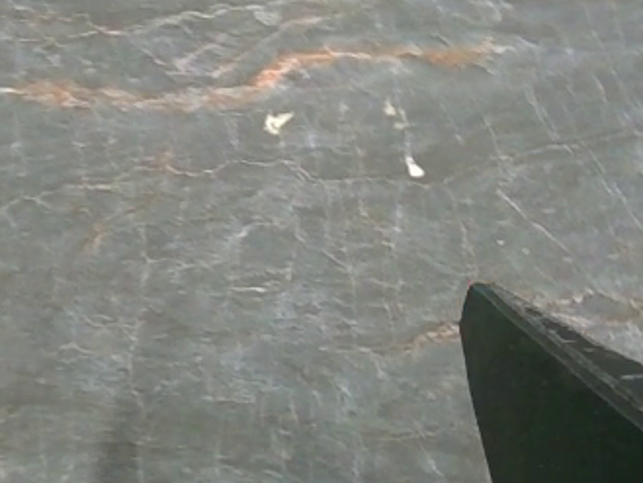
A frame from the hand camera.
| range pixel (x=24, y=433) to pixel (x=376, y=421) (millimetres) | 96 |
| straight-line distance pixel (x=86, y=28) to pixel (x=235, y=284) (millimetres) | 116 |
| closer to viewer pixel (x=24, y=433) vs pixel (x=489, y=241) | pixel (x=24, y=433) |
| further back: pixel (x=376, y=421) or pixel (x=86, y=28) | pixel (x=86, y=28) |
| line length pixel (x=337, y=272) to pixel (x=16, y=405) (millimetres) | 100 |
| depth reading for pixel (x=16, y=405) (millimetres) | 229 |
